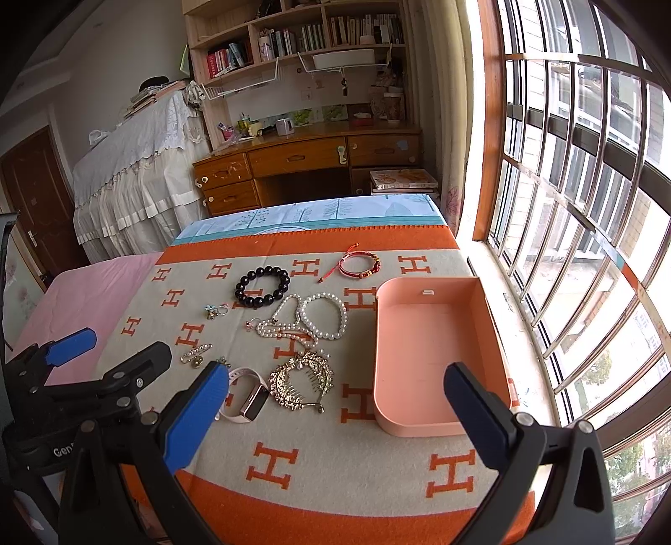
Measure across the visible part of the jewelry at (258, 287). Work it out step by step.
Physical size ≈ 8.9 cm
Edges: (236, 296), (289, 276)
Size in the image = √((289 − 236)² + (296 − 276)²) = 57 px
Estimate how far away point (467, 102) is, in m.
0.49
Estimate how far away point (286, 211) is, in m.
0.59
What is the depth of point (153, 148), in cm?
105.2
